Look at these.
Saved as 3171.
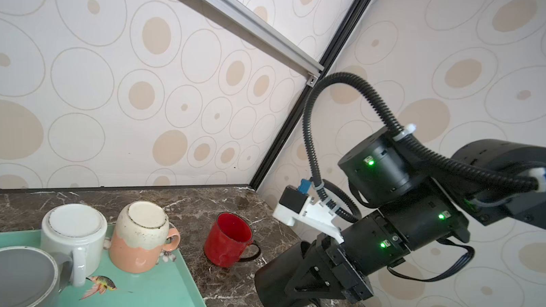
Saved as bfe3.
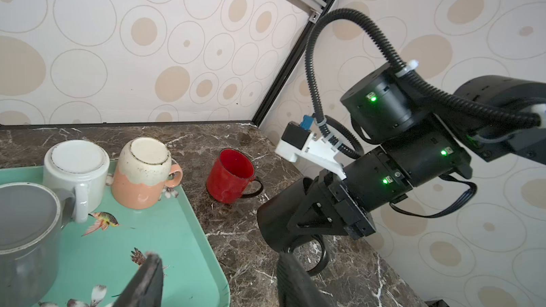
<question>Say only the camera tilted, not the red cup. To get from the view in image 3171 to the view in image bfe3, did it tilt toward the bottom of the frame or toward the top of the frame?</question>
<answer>Toward the bottom of the frame.</answer>
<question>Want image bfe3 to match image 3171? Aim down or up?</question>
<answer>Up.</answer>
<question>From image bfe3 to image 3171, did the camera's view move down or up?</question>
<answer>Up.</answer>
